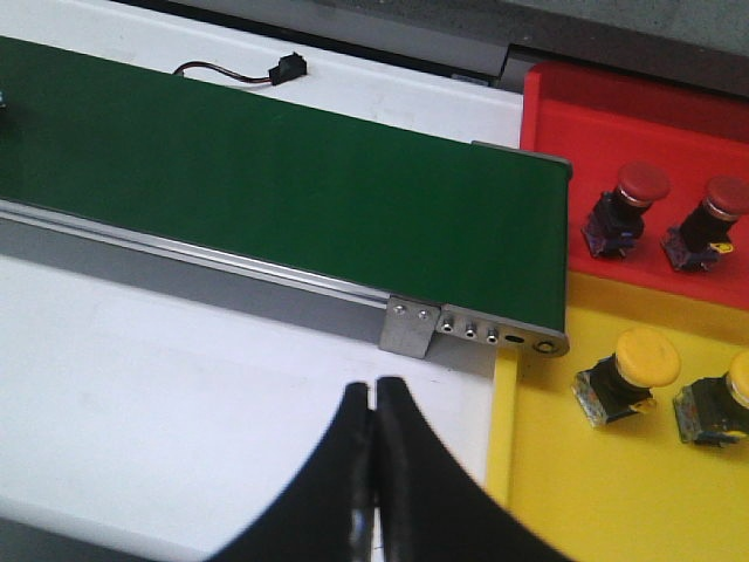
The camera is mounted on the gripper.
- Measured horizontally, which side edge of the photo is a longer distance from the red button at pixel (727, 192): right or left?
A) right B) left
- B) left
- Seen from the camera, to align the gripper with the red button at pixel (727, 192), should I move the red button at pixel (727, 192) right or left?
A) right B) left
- B) left
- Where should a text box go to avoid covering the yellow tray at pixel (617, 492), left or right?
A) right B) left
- B) left
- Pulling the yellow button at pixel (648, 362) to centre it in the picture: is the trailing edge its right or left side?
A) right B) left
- A) right
